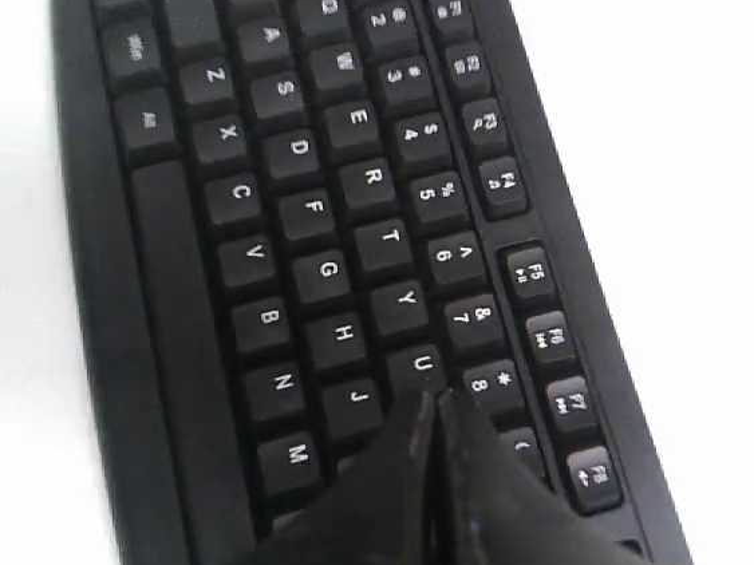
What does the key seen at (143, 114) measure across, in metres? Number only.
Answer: 0.016
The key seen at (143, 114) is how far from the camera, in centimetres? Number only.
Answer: 19.5
